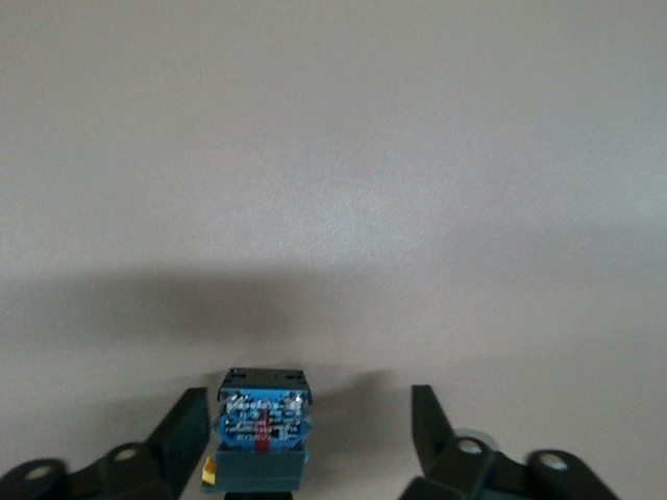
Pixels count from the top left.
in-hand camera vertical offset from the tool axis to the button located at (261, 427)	0.2 cm down
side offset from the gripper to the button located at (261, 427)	1.7 cm left
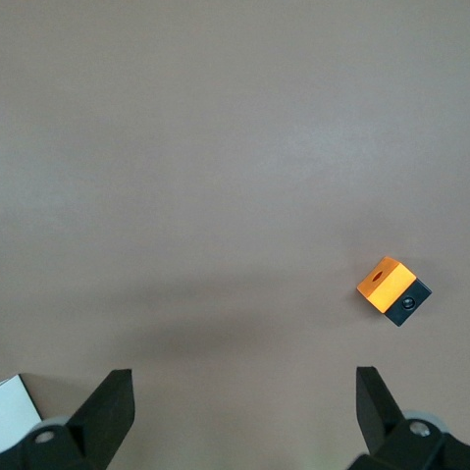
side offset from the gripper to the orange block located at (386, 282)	18.0 cm right
